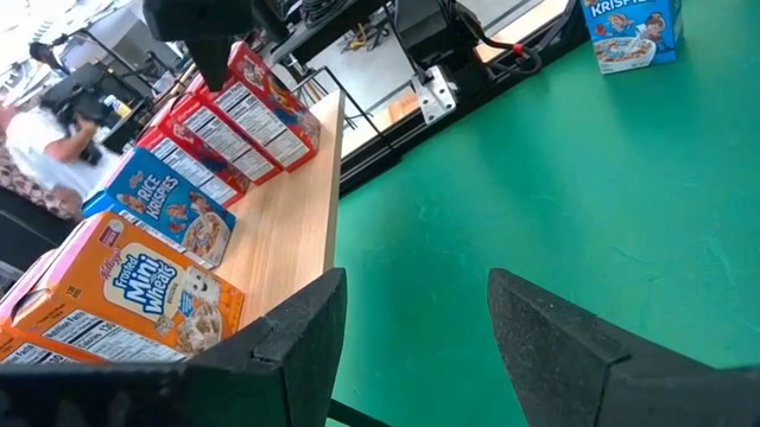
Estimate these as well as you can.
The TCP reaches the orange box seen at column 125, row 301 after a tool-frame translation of 17 cm to the left, 7 cm down and 11 cm forward.
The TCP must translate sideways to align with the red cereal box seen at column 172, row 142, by 24 cm to the left.
